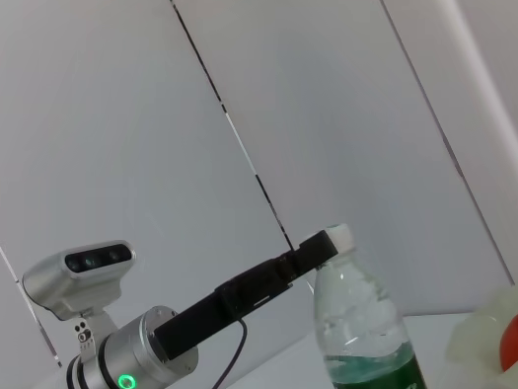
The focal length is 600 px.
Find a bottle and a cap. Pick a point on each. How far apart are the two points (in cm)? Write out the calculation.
Bottle: pixel (364, 342), depth ≈ 37.2 cm
Cap: pixel (339, 233), depth ≈ 38.6 cm
Offset in the image plane ≈ 6.9 cm
Depth offset = 38.6 - 37.2 = 1.4 cm
Total distance = √(offset in the image plane² + depth offset²) = √(6.9² + 1.4²) = 7.0 cm
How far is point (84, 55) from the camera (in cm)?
94.0
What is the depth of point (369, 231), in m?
0.85
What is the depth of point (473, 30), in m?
0.60
